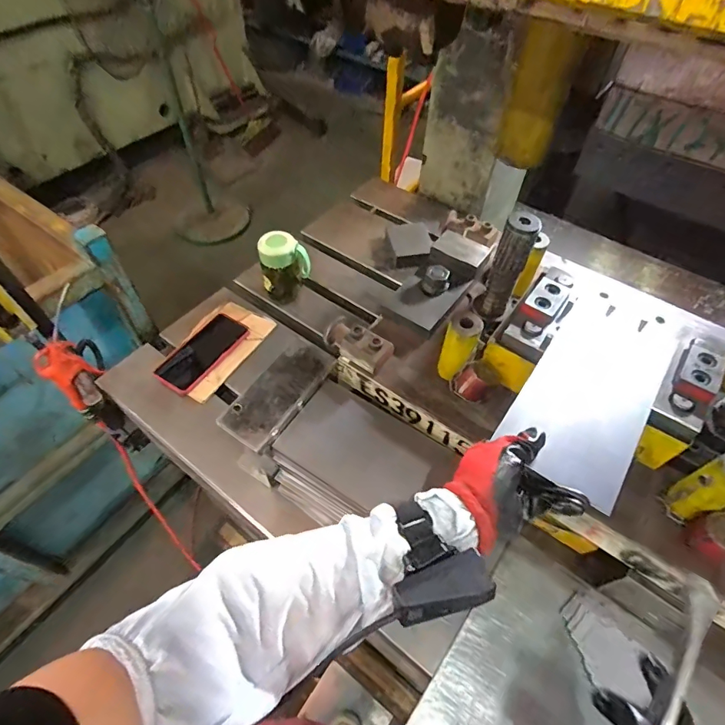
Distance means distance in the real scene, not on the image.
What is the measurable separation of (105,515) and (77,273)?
887mm

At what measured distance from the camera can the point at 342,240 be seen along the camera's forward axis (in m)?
0.98

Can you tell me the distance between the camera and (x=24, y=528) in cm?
109.9

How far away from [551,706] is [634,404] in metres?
0.35

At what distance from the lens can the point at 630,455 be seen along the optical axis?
16.75 inches

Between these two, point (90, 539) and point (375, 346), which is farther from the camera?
point (90, 539)

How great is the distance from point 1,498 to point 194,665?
1.07 m

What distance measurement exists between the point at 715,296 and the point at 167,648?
1439mm

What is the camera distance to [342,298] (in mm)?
891

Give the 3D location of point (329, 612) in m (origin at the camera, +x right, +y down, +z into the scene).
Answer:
(-0.023, 0.179, 0.309)

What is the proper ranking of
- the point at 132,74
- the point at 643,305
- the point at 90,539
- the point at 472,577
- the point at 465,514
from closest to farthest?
the point at 472,577 → the point at 465,514 → the point at 643,305 → the point at 90,539 → the point at 132,74

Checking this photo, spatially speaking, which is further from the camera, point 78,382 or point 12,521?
point 12,521

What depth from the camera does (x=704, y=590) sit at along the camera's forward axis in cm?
37.5

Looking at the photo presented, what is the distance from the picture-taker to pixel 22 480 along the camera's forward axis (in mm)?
1036

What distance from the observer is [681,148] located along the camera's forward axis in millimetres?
303

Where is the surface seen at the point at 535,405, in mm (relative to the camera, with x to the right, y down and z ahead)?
(185, 45, 461)

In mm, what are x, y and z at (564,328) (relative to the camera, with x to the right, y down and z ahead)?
(246, -42, 528)

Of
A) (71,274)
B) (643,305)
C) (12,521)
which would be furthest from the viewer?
(12,521)

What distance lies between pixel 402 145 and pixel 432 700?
1.26 meters

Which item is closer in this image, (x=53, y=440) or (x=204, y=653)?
(x=204, y=653)

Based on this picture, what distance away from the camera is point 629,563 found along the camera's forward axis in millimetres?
485

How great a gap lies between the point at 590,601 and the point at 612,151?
51.0 cm

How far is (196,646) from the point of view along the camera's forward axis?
25.5cm
